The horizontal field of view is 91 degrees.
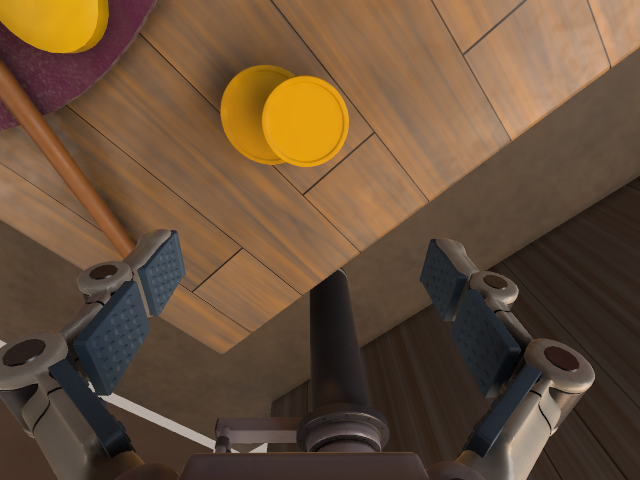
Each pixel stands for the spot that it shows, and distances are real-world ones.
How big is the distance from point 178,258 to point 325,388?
1.810ft

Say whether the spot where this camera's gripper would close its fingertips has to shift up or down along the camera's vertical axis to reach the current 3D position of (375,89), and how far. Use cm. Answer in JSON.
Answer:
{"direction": "up", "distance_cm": 20.5}

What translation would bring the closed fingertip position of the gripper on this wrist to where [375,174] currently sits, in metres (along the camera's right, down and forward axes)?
(0.090, -0.106, 0.337)

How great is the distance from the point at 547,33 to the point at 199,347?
183.3 centimetres

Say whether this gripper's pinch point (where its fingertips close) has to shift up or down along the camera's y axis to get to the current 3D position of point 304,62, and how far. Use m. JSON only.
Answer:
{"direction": "up", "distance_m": 0.231}

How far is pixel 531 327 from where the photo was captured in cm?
120.9

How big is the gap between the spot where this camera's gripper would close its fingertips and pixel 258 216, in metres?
0.379

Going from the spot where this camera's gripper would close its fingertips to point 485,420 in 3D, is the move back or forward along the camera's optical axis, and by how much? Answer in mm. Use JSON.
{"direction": "back", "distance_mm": 72}

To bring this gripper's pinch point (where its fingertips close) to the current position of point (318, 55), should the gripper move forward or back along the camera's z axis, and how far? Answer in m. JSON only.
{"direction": "forward", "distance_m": 0.255}

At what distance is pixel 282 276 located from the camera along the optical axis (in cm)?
56.7

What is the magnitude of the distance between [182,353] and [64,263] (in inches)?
28.57

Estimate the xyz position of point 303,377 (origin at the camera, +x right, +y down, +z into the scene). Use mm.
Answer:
(-98, 820, 1882)

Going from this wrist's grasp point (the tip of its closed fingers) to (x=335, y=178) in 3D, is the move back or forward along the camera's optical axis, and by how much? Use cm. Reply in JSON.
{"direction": "forward", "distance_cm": 33.8}

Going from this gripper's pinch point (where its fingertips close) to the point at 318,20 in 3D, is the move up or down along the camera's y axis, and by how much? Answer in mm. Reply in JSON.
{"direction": "up", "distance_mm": 269}

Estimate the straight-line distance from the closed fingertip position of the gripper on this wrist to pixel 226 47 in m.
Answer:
0.363

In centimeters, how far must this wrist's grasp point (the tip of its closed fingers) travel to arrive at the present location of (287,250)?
40.3

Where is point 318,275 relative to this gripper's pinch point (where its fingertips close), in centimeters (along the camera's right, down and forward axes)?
(0.4, 5.7, 42.9)

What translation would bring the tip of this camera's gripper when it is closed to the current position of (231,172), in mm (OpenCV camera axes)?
(-125, -107, 327)

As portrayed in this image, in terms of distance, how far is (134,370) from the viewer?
1798mm

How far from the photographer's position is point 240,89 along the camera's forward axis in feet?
1.207
